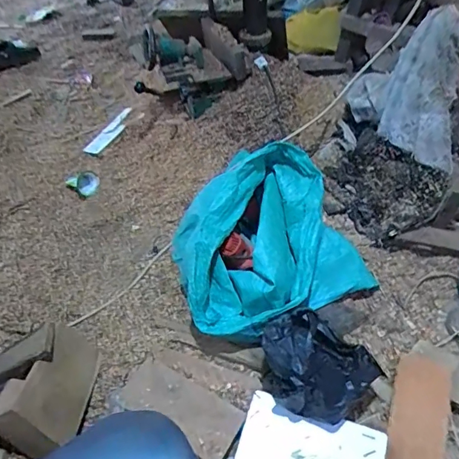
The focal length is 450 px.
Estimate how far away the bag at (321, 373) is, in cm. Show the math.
Endpoints: (263, 329), (369, 403)
Physical span ≈ 21.7 cm
Apparent span = √((369 - 263)² + (403 - 329)²) = 129 px
Distance = focal length × physical span / apparent span = 450 × 21.7 / 129 = 75.7 cm
